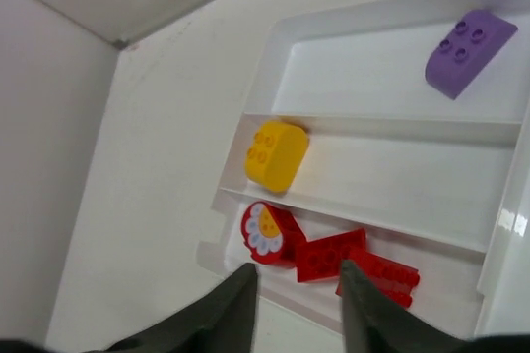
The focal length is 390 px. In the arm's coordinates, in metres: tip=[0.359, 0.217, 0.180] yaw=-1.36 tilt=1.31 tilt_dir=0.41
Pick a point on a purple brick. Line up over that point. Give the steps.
Purple brick: at (480, 34)
Where the gripper would land: (438, 311)
Error right in the picture ≈ 0.064 m
Error up in the picture ≈ 0.180 m
Picture right, in the arm's axes = (cos(yaw), sin(yaw)) = (cos(-1.36), sin(-1.36)) = (0.209, -0.978)
Picture up, in the arm's axes = (-sin(yaw), cos(yaw)) = (0.978, 0.209)
Move = error right × picture right + error up × picture up = 0.064 × (0.209, -0.978) + 0.180 × (0.978, 0.209) = (0.189, -0.025) m
Goal = tip + move = (0.359, 0.217) + (0.189, -0.025) = (0.548, 0.192) m
Distance to move = √(0.189² + (-0.025)²) = 0.191 m
Already lined up (within 0.02 m)? 0.191 ≥ 0.02, so no
